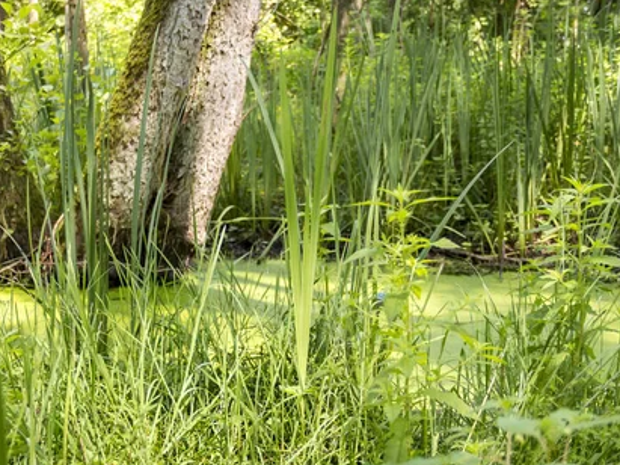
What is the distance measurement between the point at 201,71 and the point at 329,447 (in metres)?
1.72

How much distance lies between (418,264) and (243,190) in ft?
8.23

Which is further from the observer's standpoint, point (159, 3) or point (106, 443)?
point (159, 3)

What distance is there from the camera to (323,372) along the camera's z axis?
1.55 meters

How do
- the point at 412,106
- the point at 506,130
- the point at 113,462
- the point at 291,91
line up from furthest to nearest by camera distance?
the point at 291,91
the point at 506,130
the point at 412,106
the point at 113,462

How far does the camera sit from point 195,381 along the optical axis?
1.63 meters

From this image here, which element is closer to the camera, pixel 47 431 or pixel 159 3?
pixel 47 431

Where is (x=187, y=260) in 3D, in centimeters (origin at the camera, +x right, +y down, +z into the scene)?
(-43, 10, 307)

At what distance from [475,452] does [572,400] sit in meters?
0.41

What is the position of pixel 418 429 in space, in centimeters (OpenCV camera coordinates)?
(20, 36, 160)

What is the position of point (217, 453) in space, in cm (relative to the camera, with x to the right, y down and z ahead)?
(-15, 36, 141)

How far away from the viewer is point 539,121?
3268mm

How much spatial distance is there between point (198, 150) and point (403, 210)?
65.4 inches

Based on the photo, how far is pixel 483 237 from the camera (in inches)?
139

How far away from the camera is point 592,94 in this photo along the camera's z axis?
3.19 metres

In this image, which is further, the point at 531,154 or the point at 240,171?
the point at 240,171

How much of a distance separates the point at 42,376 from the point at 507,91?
2.59m

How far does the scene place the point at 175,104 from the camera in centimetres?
284

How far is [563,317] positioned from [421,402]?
32cm

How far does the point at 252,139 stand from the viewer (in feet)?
12.0

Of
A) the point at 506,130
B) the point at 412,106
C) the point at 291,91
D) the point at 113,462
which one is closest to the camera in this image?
the point at 113,462

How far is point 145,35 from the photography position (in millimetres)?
2869

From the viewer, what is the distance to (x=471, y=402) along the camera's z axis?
162 centimetres
